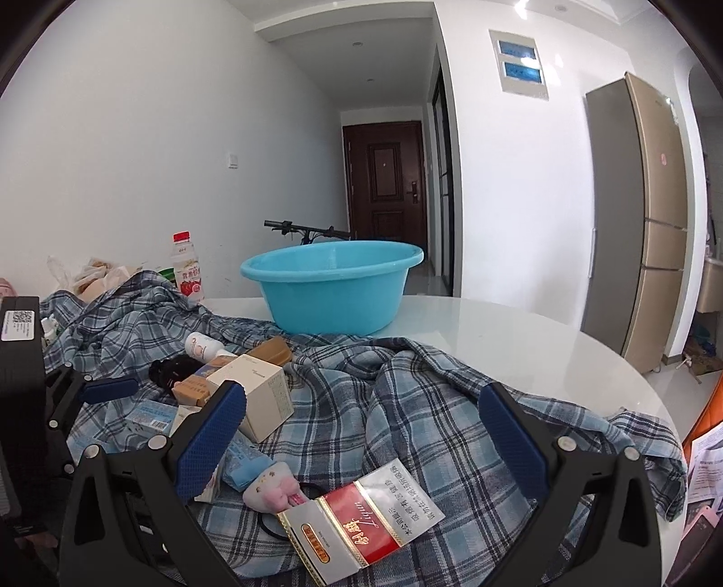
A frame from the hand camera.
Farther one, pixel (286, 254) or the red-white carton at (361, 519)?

pixel (286, 254)

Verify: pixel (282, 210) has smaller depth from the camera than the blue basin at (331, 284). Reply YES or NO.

NO

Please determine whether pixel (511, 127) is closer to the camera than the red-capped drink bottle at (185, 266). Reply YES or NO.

NO

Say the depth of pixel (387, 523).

12.6 cm

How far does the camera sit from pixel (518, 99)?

109.7 cm

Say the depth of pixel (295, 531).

11.7 cm

